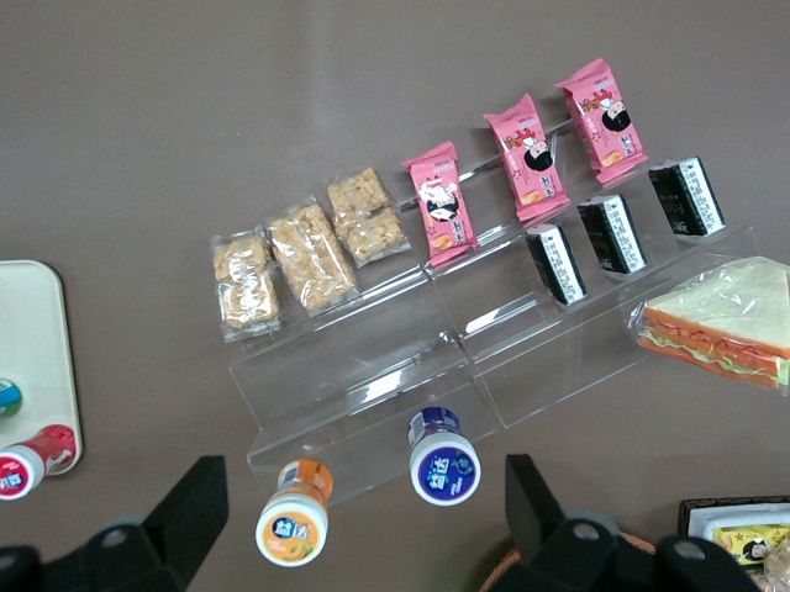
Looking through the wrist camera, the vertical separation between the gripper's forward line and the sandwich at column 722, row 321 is 0.006m up.
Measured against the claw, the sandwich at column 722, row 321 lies right.
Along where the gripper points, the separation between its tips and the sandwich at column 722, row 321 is 0.223m.
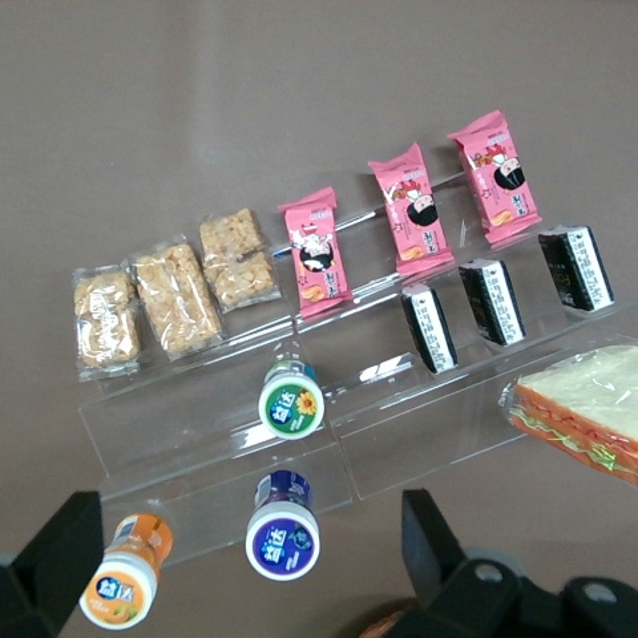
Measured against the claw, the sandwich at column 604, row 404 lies right.
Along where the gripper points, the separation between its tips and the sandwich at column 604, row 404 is 0.216m.
